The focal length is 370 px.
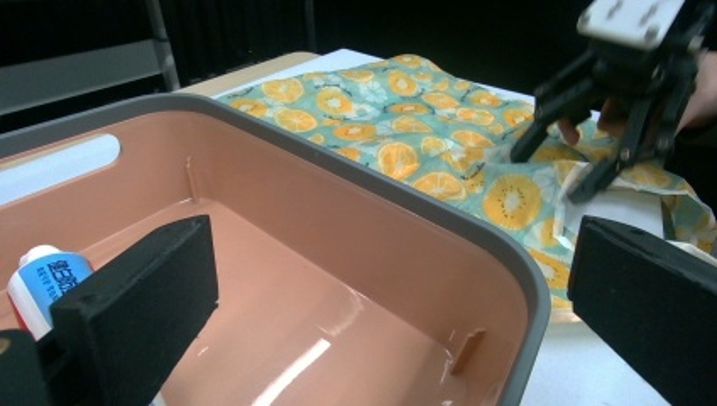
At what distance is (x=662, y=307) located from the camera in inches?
2.49

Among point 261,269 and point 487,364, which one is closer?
point 487,364

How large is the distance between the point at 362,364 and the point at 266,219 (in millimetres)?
119

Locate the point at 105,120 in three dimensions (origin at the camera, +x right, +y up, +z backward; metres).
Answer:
(-0.159, 0.052, -0.231)

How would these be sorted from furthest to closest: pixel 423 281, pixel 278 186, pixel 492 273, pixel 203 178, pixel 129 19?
pixel 129 19 > pixel 203 178 > pixel 278 186 > pixel 423 281 > pixel 492 273

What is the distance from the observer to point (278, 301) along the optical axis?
0.222m

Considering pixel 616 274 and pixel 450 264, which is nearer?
pixel 616 274

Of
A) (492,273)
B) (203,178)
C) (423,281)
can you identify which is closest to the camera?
(492,273)

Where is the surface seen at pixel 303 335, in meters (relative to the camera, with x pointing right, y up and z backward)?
(-0.030, -0.075, -0.206)

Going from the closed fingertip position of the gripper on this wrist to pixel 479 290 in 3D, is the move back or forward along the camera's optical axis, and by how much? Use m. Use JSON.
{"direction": "forward", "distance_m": 0.057}

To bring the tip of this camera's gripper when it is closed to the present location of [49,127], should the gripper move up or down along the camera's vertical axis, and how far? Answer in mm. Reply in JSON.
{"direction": "up", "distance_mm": 50}

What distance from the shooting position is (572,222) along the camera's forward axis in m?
0.299

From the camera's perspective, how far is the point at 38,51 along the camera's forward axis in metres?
1.385

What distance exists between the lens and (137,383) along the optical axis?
61 mm

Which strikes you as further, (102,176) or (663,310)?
(102,176)

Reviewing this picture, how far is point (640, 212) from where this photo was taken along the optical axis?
32.1 cm

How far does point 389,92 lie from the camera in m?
0.472

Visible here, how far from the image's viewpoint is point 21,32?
4.382ft

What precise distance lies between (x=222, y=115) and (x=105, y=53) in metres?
1.737

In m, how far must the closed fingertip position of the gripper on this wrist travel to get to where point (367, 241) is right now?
0.095

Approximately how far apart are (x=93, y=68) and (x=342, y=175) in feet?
5.982

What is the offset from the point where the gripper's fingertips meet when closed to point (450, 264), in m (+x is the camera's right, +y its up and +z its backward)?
(0.035, -0.024, -0.065)

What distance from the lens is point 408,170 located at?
0.349 meters

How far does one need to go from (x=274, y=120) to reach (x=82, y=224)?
0.205 m

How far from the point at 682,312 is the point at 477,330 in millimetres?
121

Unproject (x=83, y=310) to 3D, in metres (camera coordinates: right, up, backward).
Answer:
(-0.038, -0.015, -0.051)

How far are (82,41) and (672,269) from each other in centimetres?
195.5
